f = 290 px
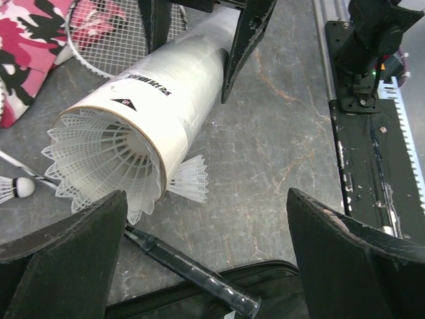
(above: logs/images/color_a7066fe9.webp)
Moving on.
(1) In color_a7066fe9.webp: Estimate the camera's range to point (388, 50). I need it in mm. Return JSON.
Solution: {"value_mm": 418}
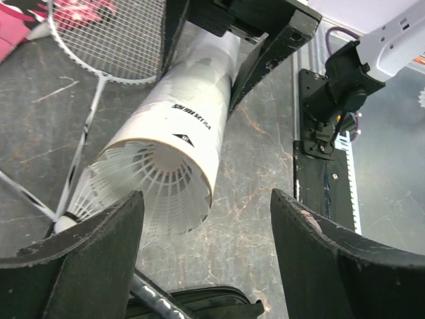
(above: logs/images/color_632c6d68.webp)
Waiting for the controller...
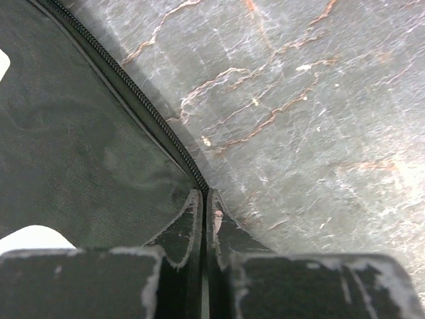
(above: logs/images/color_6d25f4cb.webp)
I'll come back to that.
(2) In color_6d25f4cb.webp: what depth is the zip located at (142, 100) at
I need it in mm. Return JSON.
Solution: {"value_mm": 154}
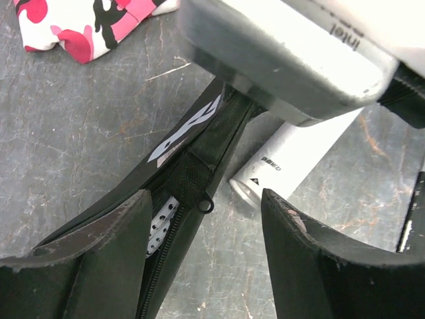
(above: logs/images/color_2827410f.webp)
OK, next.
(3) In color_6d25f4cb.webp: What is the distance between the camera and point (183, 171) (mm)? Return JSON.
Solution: {"value_mm": 156}
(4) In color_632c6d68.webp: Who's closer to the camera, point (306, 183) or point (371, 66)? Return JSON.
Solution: {"value": "point (371, 66)"}
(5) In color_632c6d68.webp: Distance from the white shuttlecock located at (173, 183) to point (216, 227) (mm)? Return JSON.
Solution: {"value_mm": 237}
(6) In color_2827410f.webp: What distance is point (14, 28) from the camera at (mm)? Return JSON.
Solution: {"value_mm": 398}
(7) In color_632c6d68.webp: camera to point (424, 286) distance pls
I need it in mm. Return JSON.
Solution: {"value_mm": 46}
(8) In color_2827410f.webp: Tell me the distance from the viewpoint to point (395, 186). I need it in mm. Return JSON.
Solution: {"value_mm": 409}
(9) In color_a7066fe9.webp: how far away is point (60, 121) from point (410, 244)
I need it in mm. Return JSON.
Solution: {"value_mm": 152}
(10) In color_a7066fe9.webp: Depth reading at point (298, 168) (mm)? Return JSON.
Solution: {"value_mm": 434}
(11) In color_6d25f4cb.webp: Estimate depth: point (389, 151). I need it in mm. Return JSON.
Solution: {"value_mm": 133}
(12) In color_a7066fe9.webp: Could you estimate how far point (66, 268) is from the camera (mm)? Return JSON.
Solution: {"value_mm": 85}
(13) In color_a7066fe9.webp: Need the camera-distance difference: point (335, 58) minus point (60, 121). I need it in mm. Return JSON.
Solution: {"value_mm": 366}
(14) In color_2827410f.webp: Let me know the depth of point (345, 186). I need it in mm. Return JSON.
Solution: {"value_mm": 401}
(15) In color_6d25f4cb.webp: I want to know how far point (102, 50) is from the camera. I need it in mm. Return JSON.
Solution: {"value_mm": 153}
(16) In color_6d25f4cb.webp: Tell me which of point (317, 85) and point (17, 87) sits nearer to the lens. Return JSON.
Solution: {"value": "point (317, 85)"}
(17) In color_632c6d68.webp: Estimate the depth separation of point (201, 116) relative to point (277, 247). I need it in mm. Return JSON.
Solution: {"value_mm": 41}
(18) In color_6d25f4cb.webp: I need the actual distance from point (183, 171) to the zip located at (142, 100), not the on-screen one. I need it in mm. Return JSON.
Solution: {"value_mm": 44}
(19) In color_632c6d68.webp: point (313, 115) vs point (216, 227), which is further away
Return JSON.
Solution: {"value": "point (313, 115)"}
